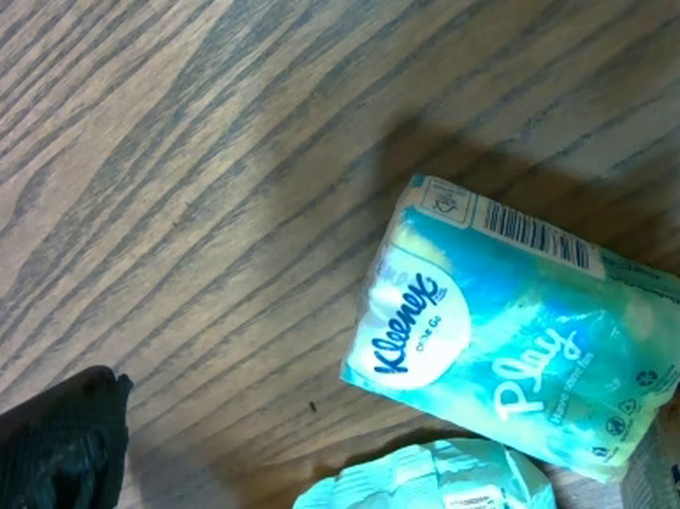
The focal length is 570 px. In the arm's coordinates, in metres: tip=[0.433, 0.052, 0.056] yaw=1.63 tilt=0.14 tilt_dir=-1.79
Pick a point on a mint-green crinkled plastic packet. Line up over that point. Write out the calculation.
Mint-green crinkled plastic packet: pixel (528, 336)
Spot straight below the gripper: (444, 289)
Gap right in the image ≈ 0.018 m
Gap up in the image ≈ -0.010 m
Image right, in the arm's axes = (cos(yaw), sin(yaw)) = (cos(1.63), sin(1.63)) = (-0.059, 0.998)
Image up, in the arm's axes = (-sin(yaw), cos(yaw)) = (-0.998, -0.059)
Move = gap right * image right + gap up * image up = 0.018 * (-0.059, 0.998) + (-0.010) * (-0.998, -0.059) = (0.009, 0.019) m
Goal = tip + move = (0.433, 0.052) + (0.009, 0.019) = (0.442, 0.071) m
Distance to move = sqrt(0.009^2 + 0.019^2) = 0.021 m
Lined up already (within 0.02 m)? 0.021 >= 0.02, so no
